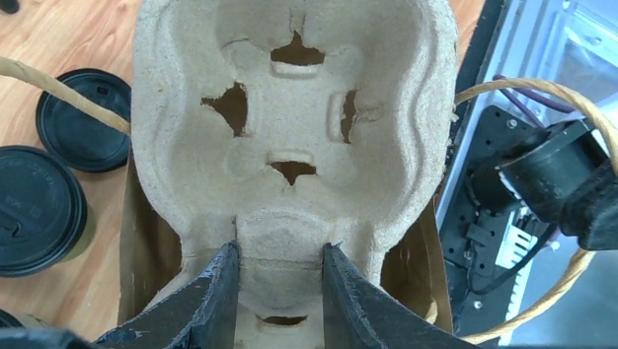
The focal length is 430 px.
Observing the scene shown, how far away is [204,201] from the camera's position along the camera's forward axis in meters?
0.149

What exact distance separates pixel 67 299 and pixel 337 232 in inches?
13.10

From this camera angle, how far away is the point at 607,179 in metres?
0.125

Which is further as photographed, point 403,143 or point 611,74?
point 611,74

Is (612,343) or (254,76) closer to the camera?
(254,76)

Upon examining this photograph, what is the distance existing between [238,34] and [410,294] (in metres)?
0.130

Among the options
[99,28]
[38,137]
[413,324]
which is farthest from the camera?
[99,28]

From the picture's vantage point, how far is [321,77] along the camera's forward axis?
16.7 cm

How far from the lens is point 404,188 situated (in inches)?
5.63

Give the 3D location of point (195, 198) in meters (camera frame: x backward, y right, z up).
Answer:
(-0.148, -0.040, -0.009)

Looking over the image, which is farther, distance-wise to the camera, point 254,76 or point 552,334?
point 552,334

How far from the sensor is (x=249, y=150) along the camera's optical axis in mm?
169

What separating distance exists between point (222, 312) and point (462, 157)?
0.454m

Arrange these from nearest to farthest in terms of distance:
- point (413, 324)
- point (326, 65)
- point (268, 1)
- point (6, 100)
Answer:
1. point (413, 324)
2. point (268, 1)
3. point (326, 65)
4. point (6, 100)

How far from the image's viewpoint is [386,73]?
14.9cm

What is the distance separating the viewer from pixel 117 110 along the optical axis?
395mm

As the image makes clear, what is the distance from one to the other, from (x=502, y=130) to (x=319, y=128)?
1.395ft

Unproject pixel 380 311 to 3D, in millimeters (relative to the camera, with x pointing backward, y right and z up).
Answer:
(-88, 15, -29)

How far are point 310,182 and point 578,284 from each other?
49.1 cm

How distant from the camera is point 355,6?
5.57 inches

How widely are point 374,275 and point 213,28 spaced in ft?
0.331

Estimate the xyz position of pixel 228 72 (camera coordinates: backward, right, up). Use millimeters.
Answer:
(-166, -31, 39)

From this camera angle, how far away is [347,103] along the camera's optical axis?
16.8cm
